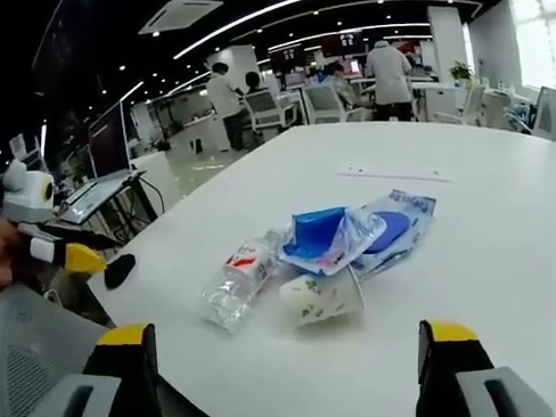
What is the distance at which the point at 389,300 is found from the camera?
0.838 ft

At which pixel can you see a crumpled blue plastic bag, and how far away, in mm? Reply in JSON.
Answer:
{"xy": [356, 234], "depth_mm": 239}

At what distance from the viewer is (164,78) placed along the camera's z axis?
4.819m

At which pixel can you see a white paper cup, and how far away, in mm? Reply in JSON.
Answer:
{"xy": [318, 297], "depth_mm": 232}

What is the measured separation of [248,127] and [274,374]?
3.503 meters

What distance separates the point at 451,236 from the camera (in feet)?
1.004

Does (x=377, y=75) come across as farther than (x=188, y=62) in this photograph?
No

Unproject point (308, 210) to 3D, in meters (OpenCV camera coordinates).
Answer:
(0.060, 0.003, 0.478)

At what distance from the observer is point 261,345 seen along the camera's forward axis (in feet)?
0.812

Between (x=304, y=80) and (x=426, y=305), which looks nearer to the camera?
(x=426, y=305)

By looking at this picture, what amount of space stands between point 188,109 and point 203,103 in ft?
1.258

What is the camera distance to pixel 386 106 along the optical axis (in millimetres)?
2265

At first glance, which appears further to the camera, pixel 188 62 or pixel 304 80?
pixel 188 62

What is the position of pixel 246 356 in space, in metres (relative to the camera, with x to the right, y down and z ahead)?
(-0.038, 0.169, 0.239)

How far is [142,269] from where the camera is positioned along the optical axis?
0.446m

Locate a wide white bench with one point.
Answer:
[509,239]

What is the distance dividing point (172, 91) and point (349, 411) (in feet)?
20.600

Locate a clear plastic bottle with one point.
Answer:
(238, 281)

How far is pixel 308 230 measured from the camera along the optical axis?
304mm

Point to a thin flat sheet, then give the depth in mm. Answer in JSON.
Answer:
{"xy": [393, 173], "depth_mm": 526}

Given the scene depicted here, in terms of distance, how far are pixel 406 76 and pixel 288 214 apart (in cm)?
245.8

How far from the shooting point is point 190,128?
4.771 meters
